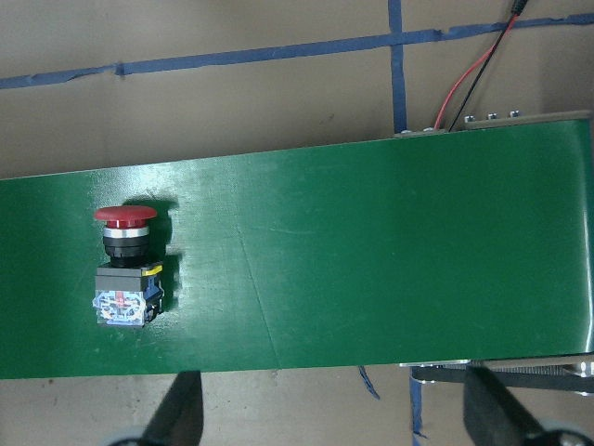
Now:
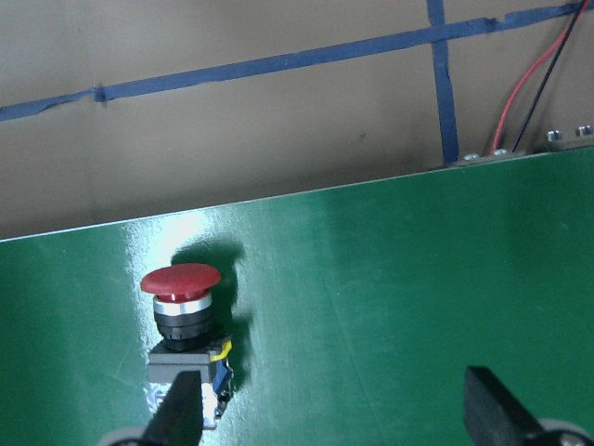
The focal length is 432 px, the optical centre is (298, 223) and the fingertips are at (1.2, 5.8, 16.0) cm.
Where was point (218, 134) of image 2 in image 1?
[213, 107]
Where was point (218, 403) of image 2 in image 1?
[147, 309]
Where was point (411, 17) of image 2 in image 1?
[375, 25]
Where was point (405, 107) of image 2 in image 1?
[366, 96]
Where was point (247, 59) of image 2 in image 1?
[242, 48]
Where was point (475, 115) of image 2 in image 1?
[422, 106]
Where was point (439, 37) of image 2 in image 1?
[396, 42]
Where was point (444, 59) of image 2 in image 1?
[399, 59]
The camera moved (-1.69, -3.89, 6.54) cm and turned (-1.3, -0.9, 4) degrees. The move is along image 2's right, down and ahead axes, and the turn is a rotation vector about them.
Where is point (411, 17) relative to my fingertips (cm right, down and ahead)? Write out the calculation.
In image 1: (375, 25)
Lens distortion: small
Corrected for the turn = (375, 25) rotated by (1.3, 0.9, -4) degrees = (368, 7)
Disparity in x = 368 - 411 = -43 px
Pixels from centre = 368 - 298 = 70 px
Depth = (focal length * move right - pixels from centre * move ahead) / disparity = (432 * (-1.69) - 70 * 6.54) / (-43) = (-730.08 - 457.8) / (-43) = -1187.88 / (-43) = 27.6 cm
Right of the camera = (x - centre x) * depth / focal length = (411 - 298) * 27.6 / 432 = 7.2 cm
Down from the camera = (y - centre y) * depth / focal length = (17 - 223) * 27.6 / 432 = -13.2 cm
From the fingertips = (right, down, depth) - fingertips = (7.2, -13.2, 27.6) - (1.2, 5.8, 16.0) = (6.0, -19.0, 11.6) cm
Would the fingertips close on that exact spot? no
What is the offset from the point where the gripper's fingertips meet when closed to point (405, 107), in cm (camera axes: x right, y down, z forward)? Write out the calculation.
In image 1: (366, 96)
Lens distortion: small
Corrected for the turn = (366, 96) rotated by (1.3, 0.9, -4) degrees = (364, 80)
Disparity in x = 364 - 405 = -41 px
Pixels from centre = 364 - 298 = 66 px
Depth = (focal length * move right - pixels from centre * move ahead) / disparity = (432 * (-1.69) - 66 * 6.54) / (-41) = (-730.08 - 431.64) / (-41) = -1161.72 / (-41) = 28.3 cm
Right of the camera = (x - centre x) * depth / focal length = (405 - 298) * 28.3 / 432 = 7.0 cm
Down from the camera = (y - centre y) * depth / focal length = (107 - 223) * 28.3 / 432 = -7.6 cm
From the fingertips = (right, down, depth) - fingertips = (7.0, -7.6, 28.3) - (1.2, 5.8, 16.0) = (5.8, -13.4, 12.3) cm
Would the fingertips close on that exact spot? no
